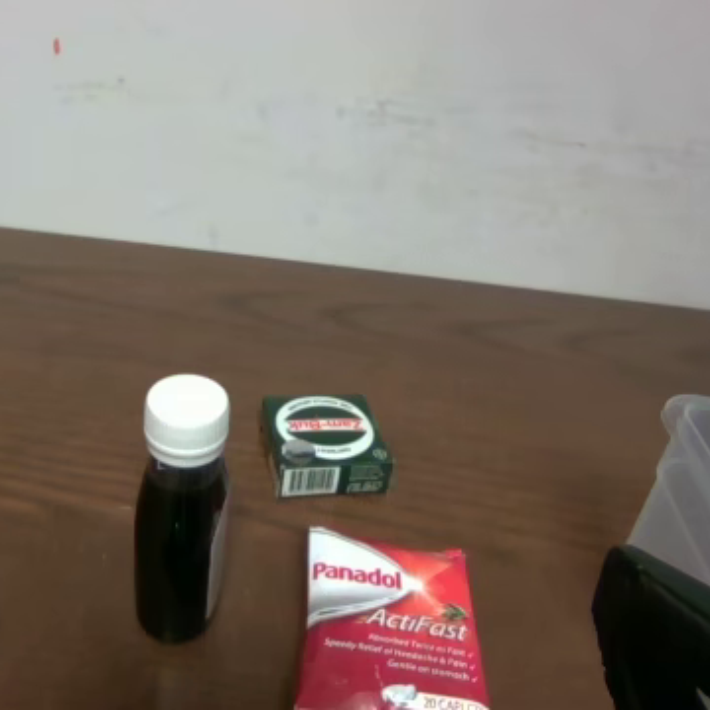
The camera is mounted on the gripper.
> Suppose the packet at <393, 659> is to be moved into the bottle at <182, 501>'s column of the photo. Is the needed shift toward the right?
No.
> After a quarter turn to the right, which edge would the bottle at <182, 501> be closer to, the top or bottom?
Top.
